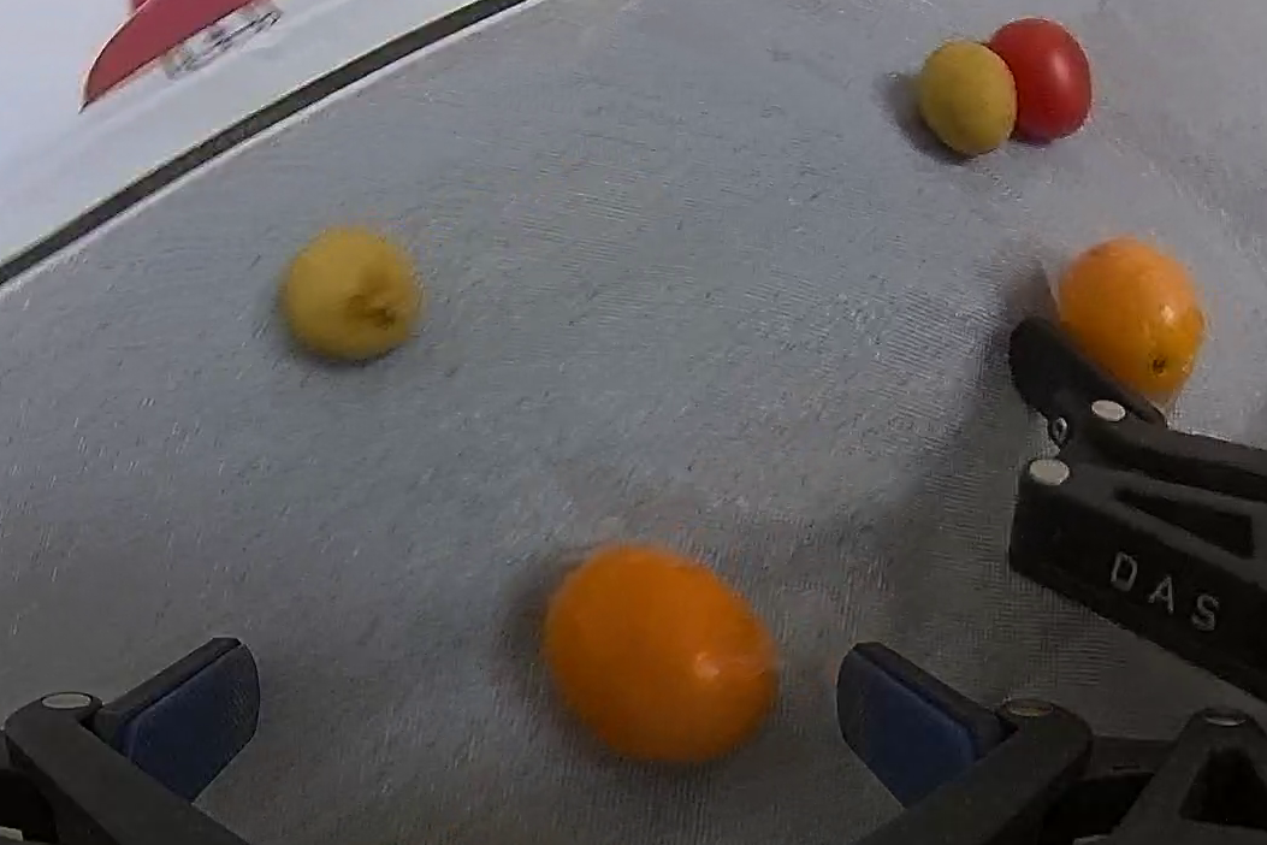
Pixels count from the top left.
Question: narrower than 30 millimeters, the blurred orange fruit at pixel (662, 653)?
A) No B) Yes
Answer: A

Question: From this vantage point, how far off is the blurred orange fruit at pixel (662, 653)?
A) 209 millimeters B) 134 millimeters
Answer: B

